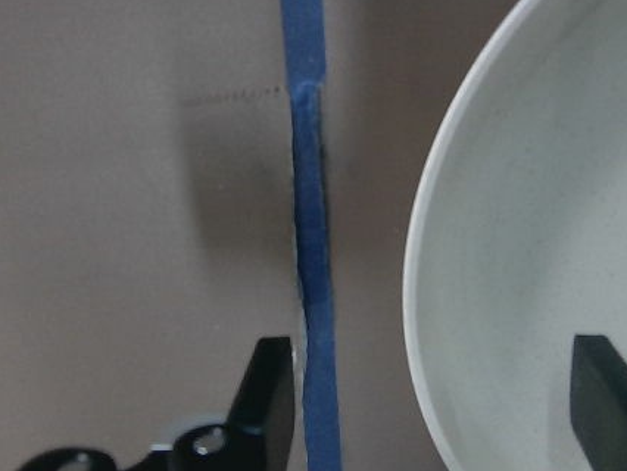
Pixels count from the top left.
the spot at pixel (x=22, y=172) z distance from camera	18 centimetres.
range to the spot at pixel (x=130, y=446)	21 centimetres.
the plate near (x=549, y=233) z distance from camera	18 centimetres.
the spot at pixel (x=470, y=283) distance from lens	19 centimetres.
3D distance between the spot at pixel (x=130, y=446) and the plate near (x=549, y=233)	14 centimetres.
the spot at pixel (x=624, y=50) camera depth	17 centimetres.
